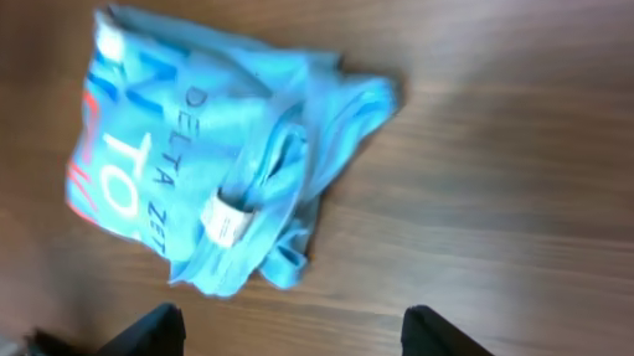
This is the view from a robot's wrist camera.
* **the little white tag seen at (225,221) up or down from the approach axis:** down
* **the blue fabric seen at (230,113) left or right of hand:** left
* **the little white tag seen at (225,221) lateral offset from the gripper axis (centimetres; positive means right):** -4.1
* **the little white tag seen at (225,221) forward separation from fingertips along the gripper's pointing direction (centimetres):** 13.8
